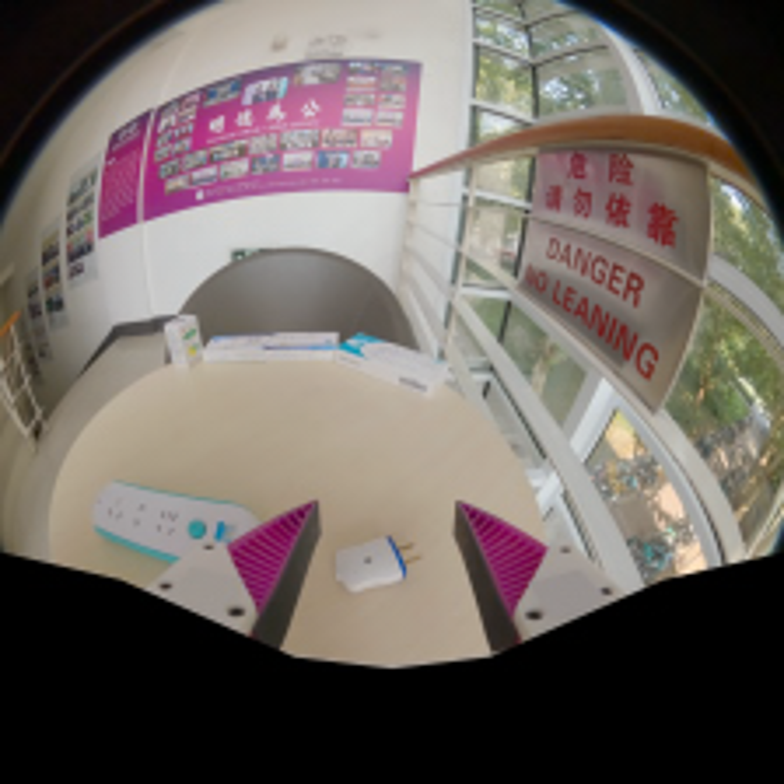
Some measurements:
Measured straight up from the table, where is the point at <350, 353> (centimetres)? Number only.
1.9
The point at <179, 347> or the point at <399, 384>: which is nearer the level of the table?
point at <399, 384>
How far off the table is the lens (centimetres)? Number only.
23.6
